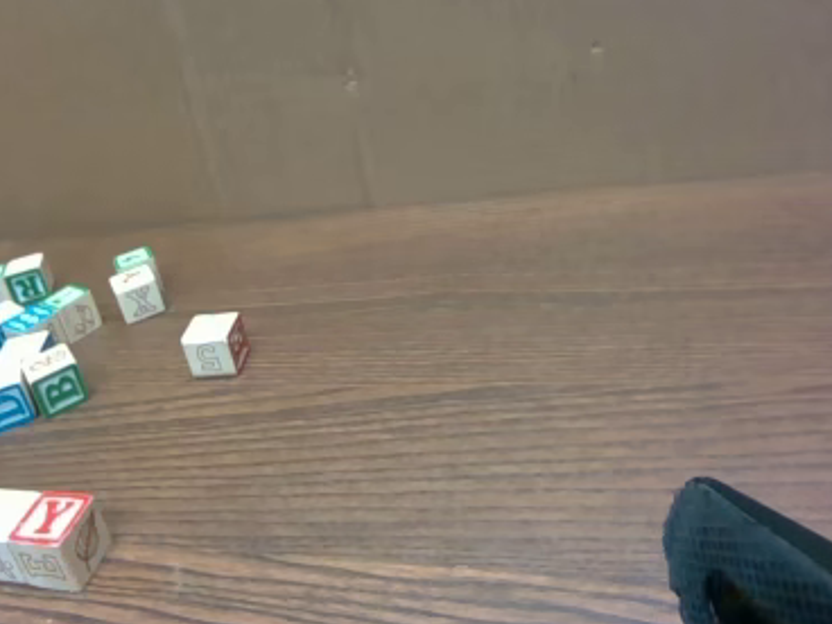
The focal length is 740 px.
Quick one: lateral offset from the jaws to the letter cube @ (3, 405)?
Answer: Close to 19.8 cm to the left.
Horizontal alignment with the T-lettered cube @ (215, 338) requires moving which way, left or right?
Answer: It's left for the T-lettered cube @ (215, 338).
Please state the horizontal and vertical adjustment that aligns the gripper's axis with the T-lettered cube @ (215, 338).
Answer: Shift 6.5 cm to the left and 17.1 cm down.
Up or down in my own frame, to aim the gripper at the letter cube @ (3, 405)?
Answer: In gripper coordinates, the vertical direction toward the letter cube @ (3, 405) is down.
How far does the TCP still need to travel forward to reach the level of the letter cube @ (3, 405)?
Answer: 29.9 cm more.
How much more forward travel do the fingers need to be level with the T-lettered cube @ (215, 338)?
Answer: 31.7 cm ahead.
